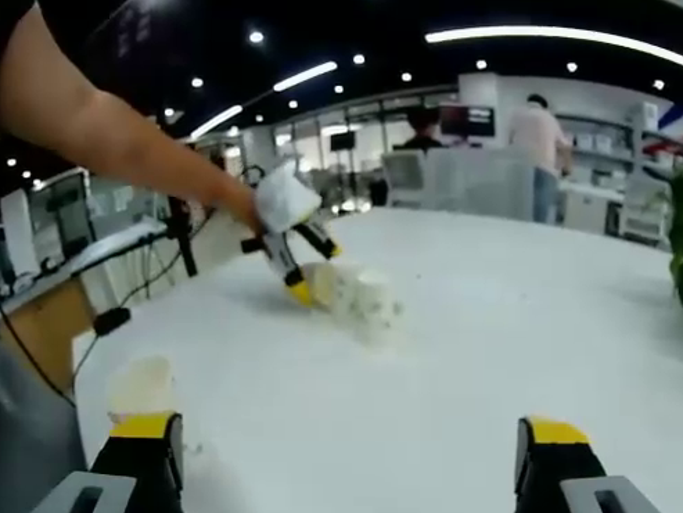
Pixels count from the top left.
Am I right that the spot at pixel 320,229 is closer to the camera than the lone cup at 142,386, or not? Nope
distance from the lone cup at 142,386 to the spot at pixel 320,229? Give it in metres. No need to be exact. The actual distance between the lone cup at 142,386 and the spot at pixel 320,229 is close to 0.34 metres.
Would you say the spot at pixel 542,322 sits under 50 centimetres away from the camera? Yep
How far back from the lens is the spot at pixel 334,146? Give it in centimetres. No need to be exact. The camera sees the spot at pixel 334,146 at a depth of 473 centimetres.
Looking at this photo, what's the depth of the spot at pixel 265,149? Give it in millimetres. The camera sees the spot at pixel 265,149 at a depth of 5804 millimetres.
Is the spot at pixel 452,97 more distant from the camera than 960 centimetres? Nope
